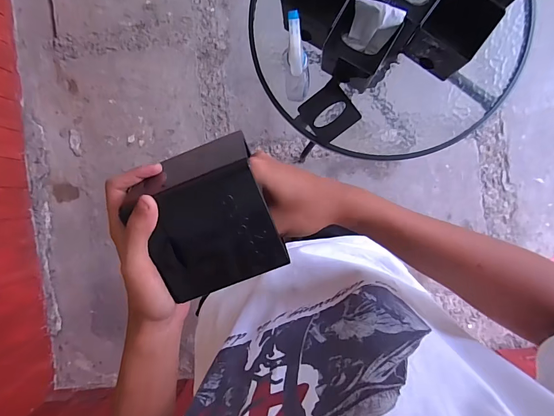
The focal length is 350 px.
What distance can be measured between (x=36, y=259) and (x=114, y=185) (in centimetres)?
150.2

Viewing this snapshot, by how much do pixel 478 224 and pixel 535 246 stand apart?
267 mm

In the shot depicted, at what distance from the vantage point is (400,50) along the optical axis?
0.727 meters

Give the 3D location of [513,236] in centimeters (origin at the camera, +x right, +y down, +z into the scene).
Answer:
(97.4, 11.6, 143.1)

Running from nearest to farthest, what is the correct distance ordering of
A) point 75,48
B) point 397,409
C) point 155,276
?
1. point 397,409
2. point 155,276
3. point 75,48

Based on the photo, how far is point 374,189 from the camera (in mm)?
1447

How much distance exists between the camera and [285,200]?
32.0cm

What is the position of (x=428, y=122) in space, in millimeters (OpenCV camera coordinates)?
(329, -185, 756)

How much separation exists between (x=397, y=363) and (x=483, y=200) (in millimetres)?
1401

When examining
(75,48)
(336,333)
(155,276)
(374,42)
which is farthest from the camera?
(75,48)

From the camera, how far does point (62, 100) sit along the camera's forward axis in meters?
1.516

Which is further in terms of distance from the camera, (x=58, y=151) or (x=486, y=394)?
(x=58, y=151)

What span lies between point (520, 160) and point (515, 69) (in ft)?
2.770

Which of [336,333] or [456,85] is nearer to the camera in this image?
[336,333]

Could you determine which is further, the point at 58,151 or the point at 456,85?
the point at 58,151

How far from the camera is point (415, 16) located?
679 mm

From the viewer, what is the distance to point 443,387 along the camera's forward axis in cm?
23.1

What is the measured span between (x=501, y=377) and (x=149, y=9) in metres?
1.711

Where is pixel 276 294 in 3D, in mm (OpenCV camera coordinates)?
(0, 107, 429)

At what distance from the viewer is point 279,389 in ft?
0.948

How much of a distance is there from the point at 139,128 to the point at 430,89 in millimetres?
1197

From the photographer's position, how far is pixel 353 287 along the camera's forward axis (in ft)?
1.233

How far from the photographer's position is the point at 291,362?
316 mm
